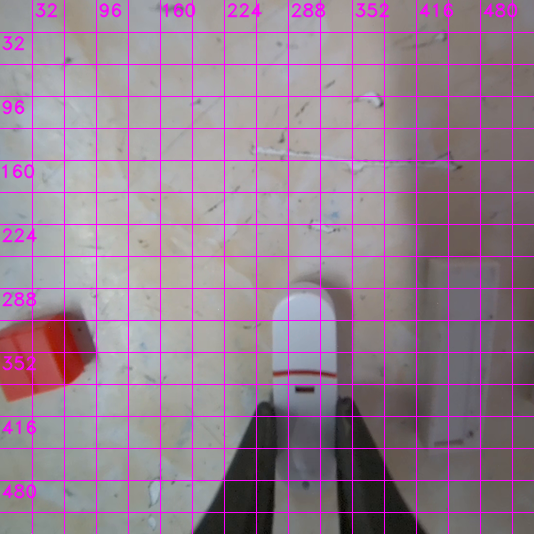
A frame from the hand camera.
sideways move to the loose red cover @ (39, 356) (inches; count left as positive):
+2.6
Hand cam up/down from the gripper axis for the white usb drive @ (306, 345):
up
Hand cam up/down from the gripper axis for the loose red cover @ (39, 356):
up
